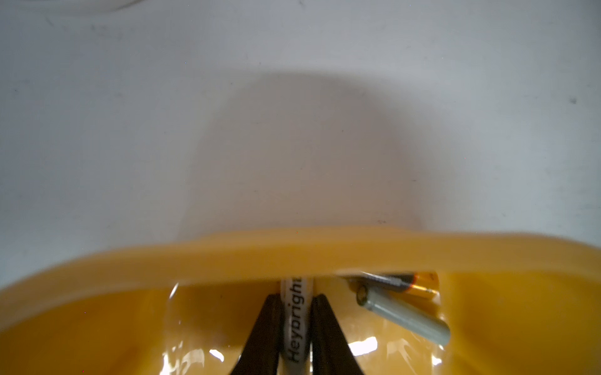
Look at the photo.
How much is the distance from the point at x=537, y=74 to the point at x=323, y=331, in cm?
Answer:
~15.0 centimetres
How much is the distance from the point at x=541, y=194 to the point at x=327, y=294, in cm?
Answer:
~11.6 centimetres
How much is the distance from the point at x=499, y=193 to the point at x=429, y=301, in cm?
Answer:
~6.0 centimetres
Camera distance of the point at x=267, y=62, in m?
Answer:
~0.094 metres
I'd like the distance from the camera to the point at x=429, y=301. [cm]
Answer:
~10.1 centimetres
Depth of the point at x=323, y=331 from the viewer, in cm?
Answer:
~7.2 centimetres
